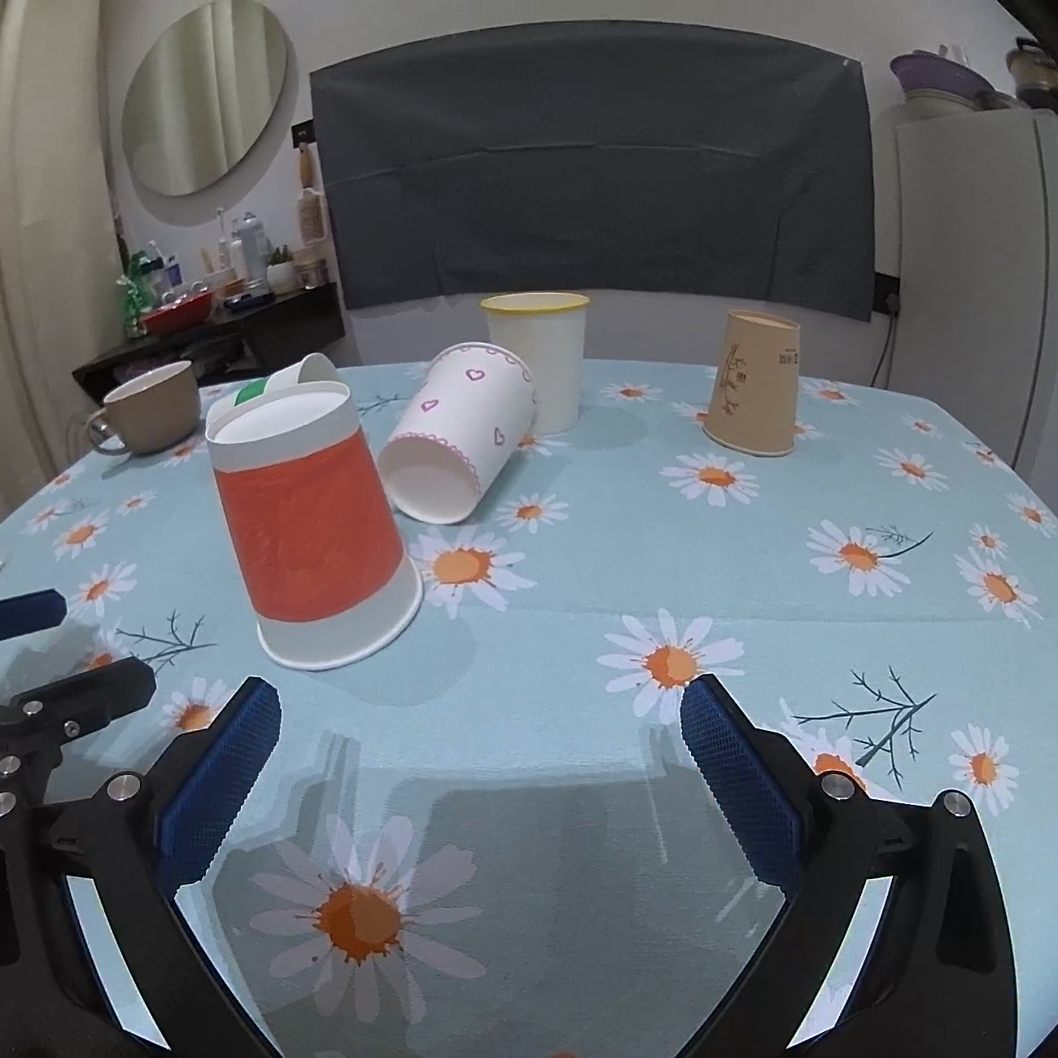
(1) If I crop a thin strip at a time from the left side, which of the brown paper cup at (753, 402) or the beige mug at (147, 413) stays in the picture longer?
Solution: the brown paper cup
(2) If this image were projected onto a see-through screen, is the beige mug on the left or right for viewers on the projector's side?
Solution: left
(3) If the arm carries something sideways from the heart-patterned cup at (477, 402) to the brown paper cup at (753, 402), which direction does it move across the picture, right or left?
Solution: right
(4) Would a depth camera at this viewpoint give the beige mug a greater depth reading than the heart-patterned cup at (477, 402)?
Solution: yes
